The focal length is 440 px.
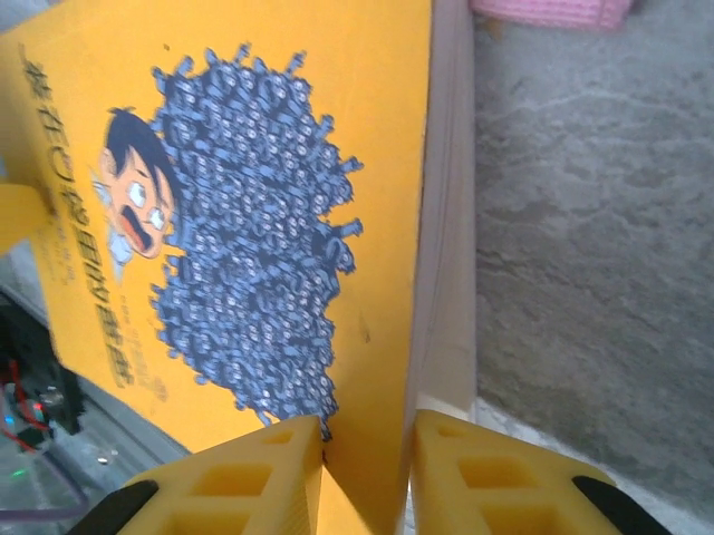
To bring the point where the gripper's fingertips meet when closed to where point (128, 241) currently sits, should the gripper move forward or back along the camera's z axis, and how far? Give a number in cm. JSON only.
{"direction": "forward", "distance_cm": 4.8}

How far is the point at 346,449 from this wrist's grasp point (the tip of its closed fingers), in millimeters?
7

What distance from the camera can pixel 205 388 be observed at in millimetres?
133

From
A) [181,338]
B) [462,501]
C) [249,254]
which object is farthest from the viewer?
[181,338]

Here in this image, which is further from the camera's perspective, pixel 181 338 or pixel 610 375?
pixel 181 338

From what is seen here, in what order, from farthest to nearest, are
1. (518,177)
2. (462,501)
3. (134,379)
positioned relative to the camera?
(134,379) → (518,177) → (462,501)

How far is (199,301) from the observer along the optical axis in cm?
12.5

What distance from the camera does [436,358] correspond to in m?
0.104

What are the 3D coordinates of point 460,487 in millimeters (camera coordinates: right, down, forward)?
(14, 31, 61)

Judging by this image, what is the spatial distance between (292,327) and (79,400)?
0.255 metres

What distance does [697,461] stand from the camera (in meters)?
0.081

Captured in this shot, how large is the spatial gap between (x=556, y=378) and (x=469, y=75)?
6.4 cm

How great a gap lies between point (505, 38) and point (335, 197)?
0.138ft

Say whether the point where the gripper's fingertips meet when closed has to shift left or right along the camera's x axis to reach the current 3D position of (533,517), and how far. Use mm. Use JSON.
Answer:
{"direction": "right", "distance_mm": 23}

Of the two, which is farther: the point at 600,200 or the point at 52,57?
the point at 52,57

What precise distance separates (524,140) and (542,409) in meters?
0.058

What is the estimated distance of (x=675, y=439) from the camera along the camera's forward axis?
82 mm

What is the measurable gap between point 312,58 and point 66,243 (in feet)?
0.483

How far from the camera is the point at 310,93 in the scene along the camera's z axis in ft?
0.275

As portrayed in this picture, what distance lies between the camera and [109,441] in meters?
0.274

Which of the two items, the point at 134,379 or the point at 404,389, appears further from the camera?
the point at 134,379

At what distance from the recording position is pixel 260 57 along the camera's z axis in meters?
0.089

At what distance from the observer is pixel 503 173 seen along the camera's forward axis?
85 millimetres

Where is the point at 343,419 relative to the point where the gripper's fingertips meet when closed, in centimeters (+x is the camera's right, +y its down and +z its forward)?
(-0.4, -0.2, 0.2)

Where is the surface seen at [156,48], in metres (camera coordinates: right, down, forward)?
(-0.050, -0.055, 0.108)

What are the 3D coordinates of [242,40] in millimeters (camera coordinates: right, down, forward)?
(-24, -48, 91)

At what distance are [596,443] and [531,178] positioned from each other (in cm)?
5.7
